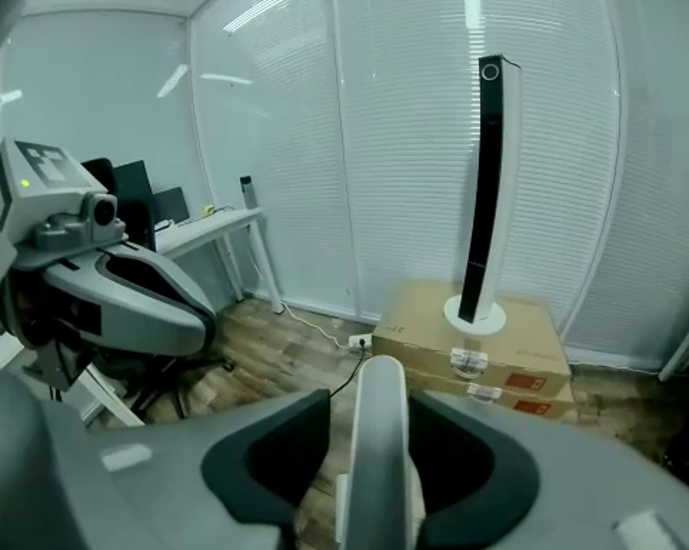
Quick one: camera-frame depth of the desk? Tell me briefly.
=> Maybe 1076 millimeters.
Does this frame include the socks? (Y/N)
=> N
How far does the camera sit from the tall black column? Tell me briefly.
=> Close to 518 millimeters.
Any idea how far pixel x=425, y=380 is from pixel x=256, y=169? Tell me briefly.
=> Around 1412 millimeters, point to point.
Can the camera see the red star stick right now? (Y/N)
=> N
